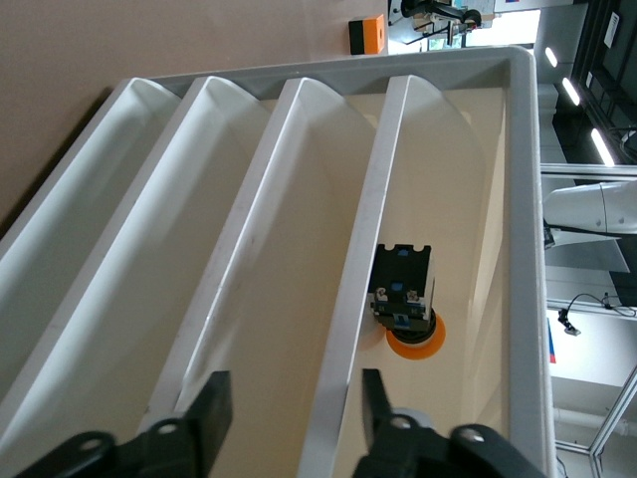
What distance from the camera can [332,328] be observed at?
157 mm

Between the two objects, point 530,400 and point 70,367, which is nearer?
point 530,400

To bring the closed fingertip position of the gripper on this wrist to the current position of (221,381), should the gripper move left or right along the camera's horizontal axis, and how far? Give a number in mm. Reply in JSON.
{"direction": "left", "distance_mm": 28}

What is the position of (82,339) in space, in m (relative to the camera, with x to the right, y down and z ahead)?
(-0.118, 0.047, 0.188)

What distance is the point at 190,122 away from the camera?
0.247m

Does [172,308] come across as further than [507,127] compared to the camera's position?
Yes

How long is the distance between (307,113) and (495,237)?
13.8cm

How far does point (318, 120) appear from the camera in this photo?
25.2 centimetres

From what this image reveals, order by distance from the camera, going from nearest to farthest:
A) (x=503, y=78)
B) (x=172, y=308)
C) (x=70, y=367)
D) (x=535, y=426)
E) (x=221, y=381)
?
(x=535, y=426) → (x=221, y=381) → (x=70, y=367) → (x=503, y=78) → (x=172, y=308)

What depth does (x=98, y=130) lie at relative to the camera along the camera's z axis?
0.257 metres

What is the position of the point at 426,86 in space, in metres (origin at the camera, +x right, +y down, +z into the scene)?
(0.061, -0.092, 0.224)

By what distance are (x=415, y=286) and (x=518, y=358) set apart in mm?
66

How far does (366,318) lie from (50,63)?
251mm

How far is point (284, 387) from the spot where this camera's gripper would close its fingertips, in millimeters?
61

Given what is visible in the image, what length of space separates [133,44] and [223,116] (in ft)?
0.342

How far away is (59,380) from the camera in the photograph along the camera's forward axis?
0.179m

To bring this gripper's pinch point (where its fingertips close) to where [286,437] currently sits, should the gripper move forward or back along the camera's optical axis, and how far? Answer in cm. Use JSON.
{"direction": "forward", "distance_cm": 5.6}

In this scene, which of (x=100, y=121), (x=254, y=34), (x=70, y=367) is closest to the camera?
(x=70, y=367)

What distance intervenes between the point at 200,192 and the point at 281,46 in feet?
1.199

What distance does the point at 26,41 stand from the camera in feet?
0.746

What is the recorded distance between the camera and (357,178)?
0.278 m

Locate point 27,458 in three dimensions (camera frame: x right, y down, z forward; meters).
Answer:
(-0.126, 0.092, 0.165)

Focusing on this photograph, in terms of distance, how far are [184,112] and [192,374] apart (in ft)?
0.546

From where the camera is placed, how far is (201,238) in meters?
0.260

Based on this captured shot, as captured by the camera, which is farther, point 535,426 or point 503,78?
point 503,78

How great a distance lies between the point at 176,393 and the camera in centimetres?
15.3

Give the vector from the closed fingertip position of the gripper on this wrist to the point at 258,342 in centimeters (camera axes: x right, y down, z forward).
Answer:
(-2.3, -1.1, 3.7)
